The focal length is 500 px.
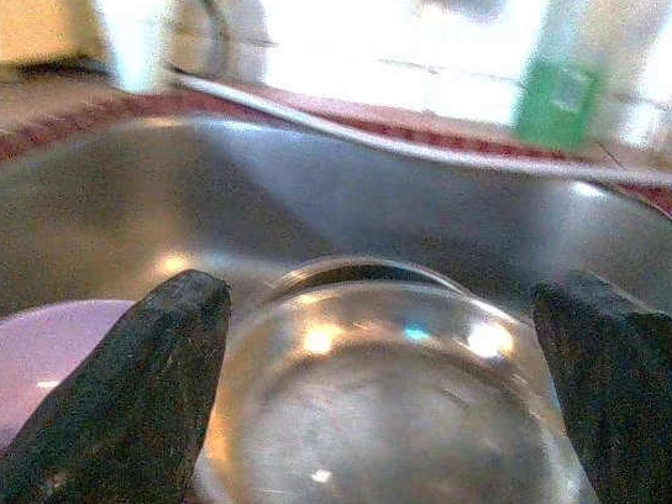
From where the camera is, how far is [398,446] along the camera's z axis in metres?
0.245

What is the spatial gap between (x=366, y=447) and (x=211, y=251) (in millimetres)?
236

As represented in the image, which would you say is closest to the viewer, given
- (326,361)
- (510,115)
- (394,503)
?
(394,503)

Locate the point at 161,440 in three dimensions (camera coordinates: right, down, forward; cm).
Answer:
(-2.4, 2.6, 6.9)

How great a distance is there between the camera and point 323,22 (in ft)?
1.424

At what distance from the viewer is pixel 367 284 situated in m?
0.306

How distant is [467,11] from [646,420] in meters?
0.414

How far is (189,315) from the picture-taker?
0.256 ft

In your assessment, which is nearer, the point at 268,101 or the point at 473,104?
the point at 268,101

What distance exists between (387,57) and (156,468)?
42.6 cm

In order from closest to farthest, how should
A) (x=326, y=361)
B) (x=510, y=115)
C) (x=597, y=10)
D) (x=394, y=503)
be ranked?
1. (x=394, y=503)
2. (x=326, y=361)
3. (x=597, y=10)
4. (x=510, y=115)

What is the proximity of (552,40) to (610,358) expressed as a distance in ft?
1.187

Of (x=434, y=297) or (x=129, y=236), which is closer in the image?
(x=434, y=297)

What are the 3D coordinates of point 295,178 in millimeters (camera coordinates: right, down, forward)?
(-32, -59, 399)

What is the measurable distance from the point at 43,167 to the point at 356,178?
0.695ft

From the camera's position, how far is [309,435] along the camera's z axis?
0.821ft

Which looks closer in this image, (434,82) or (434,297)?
(434,297)

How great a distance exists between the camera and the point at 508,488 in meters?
0.230

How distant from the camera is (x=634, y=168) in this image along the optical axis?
14.38 inches

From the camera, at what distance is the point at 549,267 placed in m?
0.380

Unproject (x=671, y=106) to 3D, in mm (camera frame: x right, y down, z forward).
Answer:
(281, -122, 411)

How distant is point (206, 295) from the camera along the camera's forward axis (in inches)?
3.41

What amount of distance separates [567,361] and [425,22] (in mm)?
396
